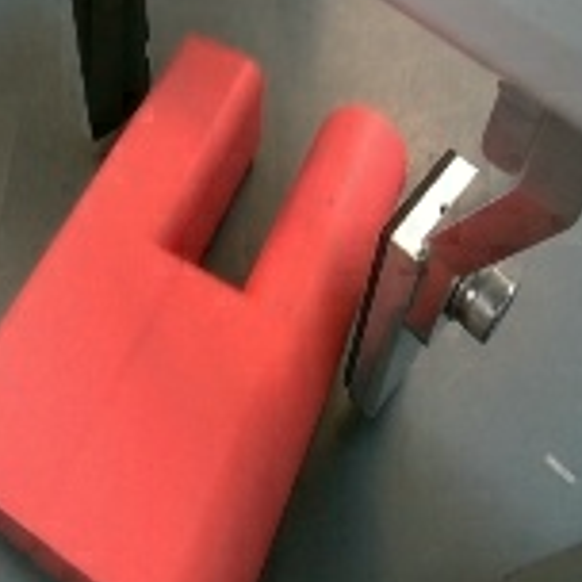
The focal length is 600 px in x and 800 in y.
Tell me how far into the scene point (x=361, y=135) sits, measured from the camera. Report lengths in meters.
0.144 m or so.

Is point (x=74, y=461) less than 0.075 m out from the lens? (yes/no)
No.

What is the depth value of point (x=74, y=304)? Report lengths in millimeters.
116 mm from the camera.

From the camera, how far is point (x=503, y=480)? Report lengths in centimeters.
13.3 cm or so.

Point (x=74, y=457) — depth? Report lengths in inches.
Approximately 4.0 in.

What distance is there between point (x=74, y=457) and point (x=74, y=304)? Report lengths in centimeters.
2.6 cm

